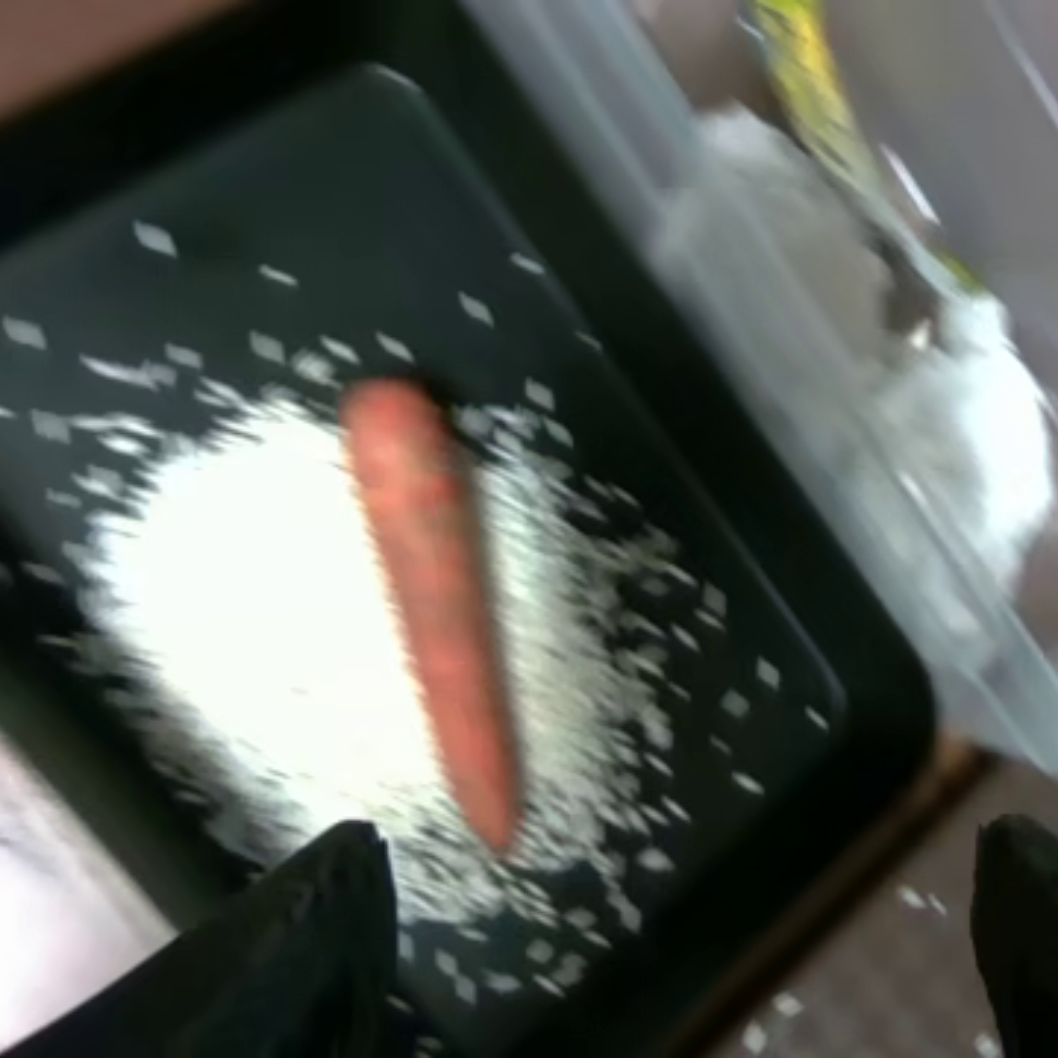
Prompt: Suppose a pointer is wrongly resting on the carrot instead of the rice. To fix it, should it slide right or left in the picture?
Response: Left.

Prompt: Would sliding the carrot a little leftward in the image bring it nearer to the rice?
Response: Yes.

